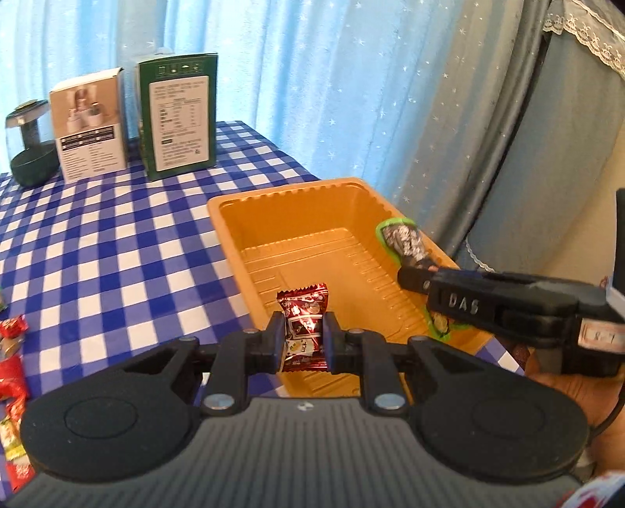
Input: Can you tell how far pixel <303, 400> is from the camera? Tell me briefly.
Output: Roughly 6.1 cm.
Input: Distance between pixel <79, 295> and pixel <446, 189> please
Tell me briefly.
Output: approx 120.3 cm
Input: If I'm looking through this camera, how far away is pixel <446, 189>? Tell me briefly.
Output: It's roughly 107.3 cm from the lens.
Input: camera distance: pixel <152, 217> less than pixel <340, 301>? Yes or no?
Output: no
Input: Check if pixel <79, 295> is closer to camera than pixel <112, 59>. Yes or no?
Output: yes
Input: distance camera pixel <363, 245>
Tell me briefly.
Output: Estimated at 38.9 cm.
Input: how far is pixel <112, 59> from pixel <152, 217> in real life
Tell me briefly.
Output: ~59.5 cm
